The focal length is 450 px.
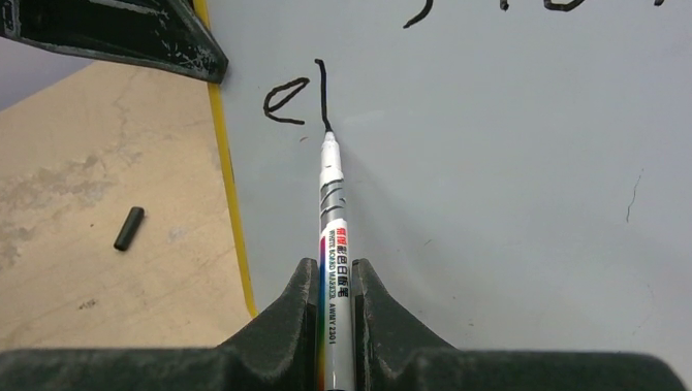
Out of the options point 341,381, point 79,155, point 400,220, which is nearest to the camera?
point 341,381

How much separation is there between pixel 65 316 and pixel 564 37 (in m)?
0.38

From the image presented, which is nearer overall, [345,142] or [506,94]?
[506,94]

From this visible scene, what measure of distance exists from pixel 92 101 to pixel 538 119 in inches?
20.35

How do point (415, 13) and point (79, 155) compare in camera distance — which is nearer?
point (415, 13)

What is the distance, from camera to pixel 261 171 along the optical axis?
0.757 feet

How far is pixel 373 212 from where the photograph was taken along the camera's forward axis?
22.4 cm

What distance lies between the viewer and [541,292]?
218 millimetres

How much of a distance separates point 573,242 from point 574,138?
50 millimetres

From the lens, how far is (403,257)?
9.12 inches

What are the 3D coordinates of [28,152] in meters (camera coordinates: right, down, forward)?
(-0.344, -0.047, 0.479)

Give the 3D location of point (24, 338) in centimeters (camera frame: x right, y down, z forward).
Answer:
(-24.9, 11.1, 33.4)

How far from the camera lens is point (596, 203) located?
19.0cm

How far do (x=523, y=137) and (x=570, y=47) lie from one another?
1.46 inches

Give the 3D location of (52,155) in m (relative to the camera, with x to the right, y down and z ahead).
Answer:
(-0.313, -0.043, 0.472)

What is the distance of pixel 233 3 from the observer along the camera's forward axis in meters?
0.19

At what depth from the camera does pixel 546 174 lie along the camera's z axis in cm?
19.0

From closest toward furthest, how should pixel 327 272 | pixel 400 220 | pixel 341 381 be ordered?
pixel 341 381
pixel 327 272
pixel 400 220

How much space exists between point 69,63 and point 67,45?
1.600ft

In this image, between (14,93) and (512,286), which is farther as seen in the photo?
(14,93)

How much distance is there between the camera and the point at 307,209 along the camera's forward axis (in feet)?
0.77

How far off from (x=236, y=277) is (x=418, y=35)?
0.25 m

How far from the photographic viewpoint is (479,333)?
0.24 meters
